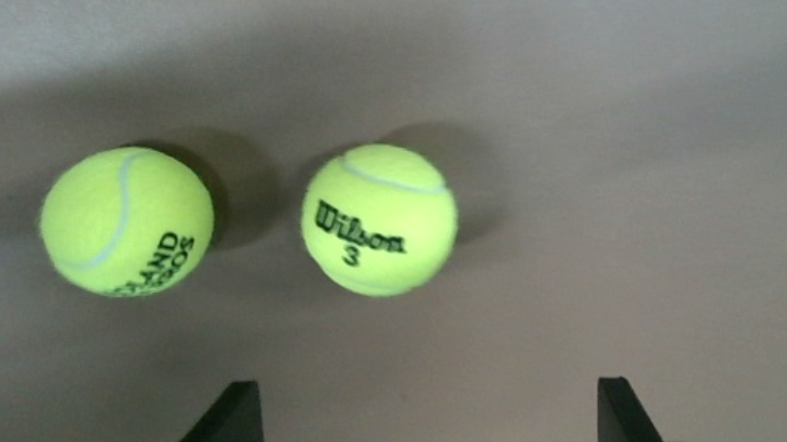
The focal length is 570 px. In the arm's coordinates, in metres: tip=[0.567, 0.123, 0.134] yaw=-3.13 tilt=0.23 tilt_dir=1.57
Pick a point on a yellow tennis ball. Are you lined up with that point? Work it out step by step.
Yellow tennis ball: pixel (127, 218)
Going straight down, the gripper lands at: (441, 249)
Gap right in the image ≈ -0.127 m
Gap up in the image ≈ 0.022 m
Image right, in the arm's axes = (cos(yaw), sin(yaw)) = (cos(-3.13), sin(-3.13)) = (-1.000, -0.012)
Image up, in the arm's axes = (-sin(yaw), cos(yaw)) = (0.012, -1.000)
Move = gap right * image right + gap up * image up = -0.127 * (-1.000, -0.012) + 0.022 * (0.012, -1.000) = (0.127, -0.020) m
Goal = tip + move = (0.567, 0.123) + (0.127, -0.020) = (0.694, 0.103) m
Distance to move = sqrt(0.127^2 + (-0.020)^2) = 0.129 m
Lined up (within 0.02 m)? 0.129 >= 0.02, so no
